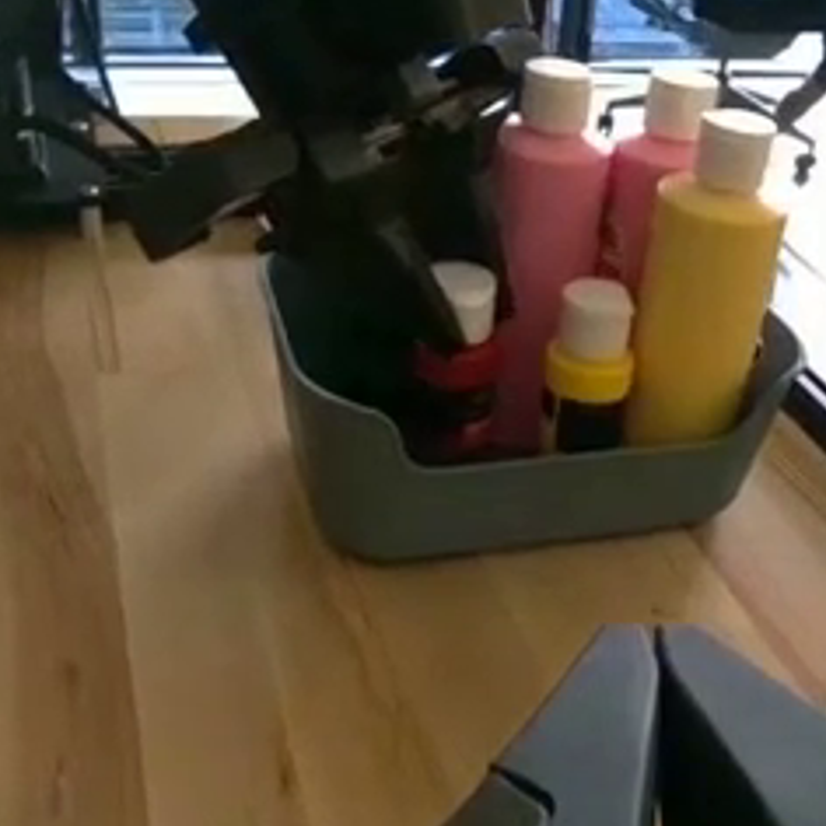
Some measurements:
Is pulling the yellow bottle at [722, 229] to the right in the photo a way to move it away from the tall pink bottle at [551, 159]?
yes

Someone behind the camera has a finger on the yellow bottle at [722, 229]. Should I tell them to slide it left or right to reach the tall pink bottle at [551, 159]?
left

